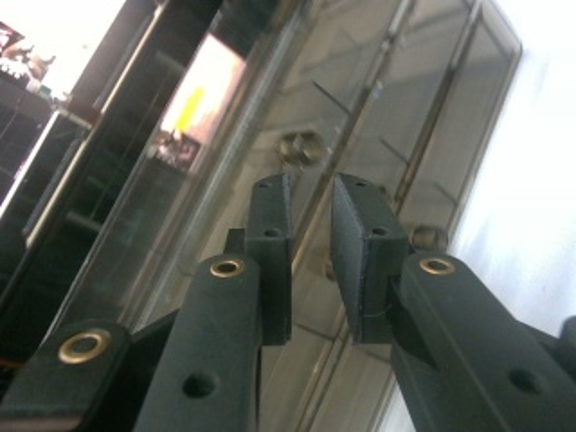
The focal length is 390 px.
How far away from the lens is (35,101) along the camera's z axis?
1.32m

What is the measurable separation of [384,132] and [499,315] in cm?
9.1

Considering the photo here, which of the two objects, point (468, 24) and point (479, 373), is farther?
point (468, 24)

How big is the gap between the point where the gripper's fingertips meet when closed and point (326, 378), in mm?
55

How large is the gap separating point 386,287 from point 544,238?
9.0 cm

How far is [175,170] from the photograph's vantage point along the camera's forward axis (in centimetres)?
22.9

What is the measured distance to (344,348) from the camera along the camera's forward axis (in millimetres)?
138

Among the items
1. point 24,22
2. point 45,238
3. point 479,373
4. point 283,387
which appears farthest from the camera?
point 24,22

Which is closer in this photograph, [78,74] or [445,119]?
[445,119]

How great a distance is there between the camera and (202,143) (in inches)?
9.06

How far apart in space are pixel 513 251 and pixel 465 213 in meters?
0.03

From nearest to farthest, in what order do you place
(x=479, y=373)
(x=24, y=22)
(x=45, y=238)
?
(x=479, y=373), (x=45, y=238), (x=24, y=22)

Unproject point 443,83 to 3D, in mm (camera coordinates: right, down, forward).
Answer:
(60, -51, 151)

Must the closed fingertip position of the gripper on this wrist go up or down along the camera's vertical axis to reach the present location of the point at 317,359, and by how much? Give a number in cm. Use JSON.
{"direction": "down", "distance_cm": 4.2}

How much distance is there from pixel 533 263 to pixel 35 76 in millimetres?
1549

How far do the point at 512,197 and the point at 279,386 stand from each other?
0.372ft

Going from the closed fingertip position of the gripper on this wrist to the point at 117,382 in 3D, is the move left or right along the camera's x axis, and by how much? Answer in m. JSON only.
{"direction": "left", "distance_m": 0.033}

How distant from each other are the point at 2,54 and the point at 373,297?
5.187ft

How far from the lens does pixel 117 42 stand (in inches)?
51.20

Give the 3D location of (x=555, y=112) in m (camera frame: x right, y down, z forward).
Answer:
(0.106, -0.041, 0.154)

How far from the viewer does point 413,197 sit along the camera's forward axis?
0.487ft

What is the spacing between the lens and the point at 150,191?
226 millimetres

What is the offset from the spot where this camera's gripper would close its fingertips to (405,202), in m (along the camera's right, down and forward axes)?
(0.035, -0.011, 0.034)

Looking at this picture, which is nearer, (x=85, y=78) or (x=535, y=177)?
(x=535, y=177)

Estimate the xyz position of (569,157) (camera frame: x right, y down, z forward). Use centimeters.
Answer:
(10.3, -2.1, 14.3)

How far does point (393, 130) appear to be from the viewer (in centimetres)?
14.1

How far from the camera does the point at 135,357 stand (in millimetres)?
61
